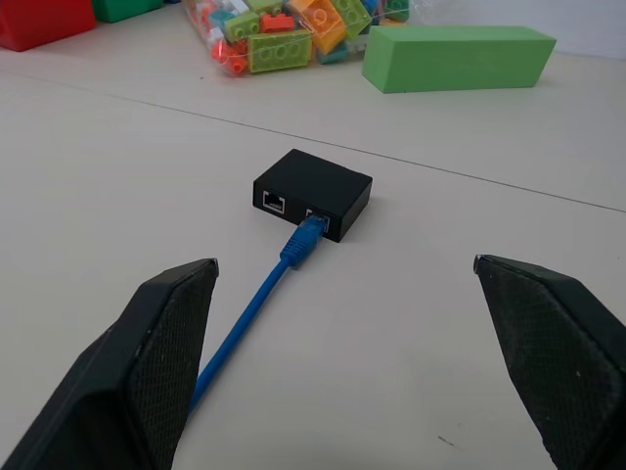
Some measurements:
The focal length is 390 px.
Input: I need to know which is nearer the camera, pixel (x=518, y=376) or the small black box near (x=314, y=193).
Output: pixel (x=518, y=376)
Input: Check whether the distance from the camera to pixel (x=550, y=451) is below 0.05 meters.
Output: No
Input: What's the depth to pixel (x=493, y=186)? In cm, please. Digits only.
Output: 26.0
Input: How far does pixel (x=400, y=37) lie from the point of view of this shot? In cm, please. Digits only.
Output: 33.9
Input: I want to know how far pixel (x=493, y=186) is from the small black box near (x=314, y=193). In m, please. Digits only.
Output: 0.133
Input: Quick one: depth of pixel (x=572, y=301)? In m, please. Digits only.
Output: 0.070
